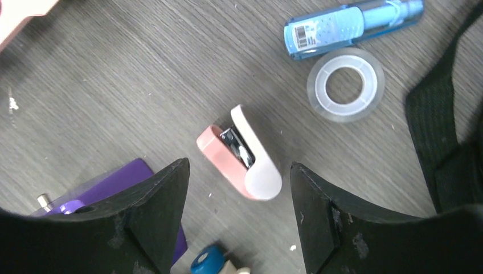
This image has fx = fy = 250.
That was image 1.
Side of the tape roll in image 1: right.
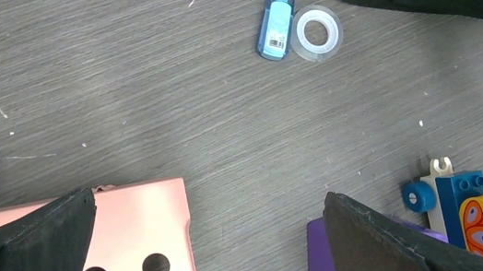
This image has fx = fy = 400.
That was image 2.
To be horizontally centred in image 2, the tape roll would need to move left.
